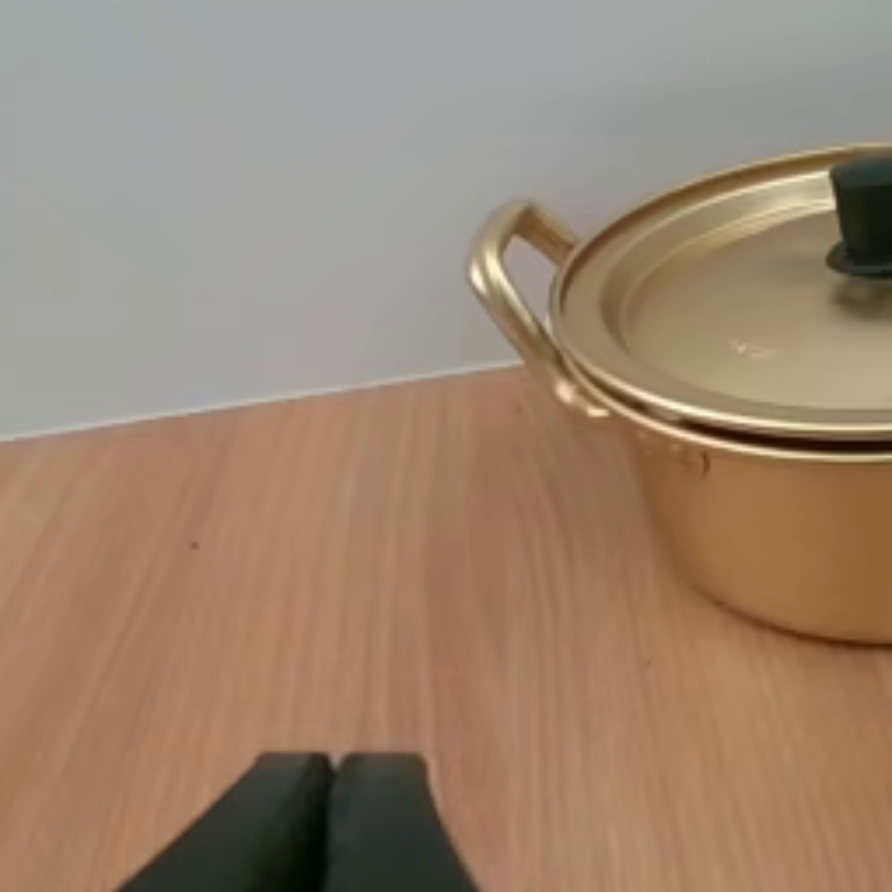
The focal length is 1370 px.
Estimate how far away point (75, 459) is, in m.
0.49
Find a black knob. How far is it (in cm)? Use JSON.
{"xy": [876, 190], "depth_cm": 32.4}
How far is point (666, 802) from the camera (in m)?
0.30
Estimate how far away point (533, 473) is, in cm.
42.9
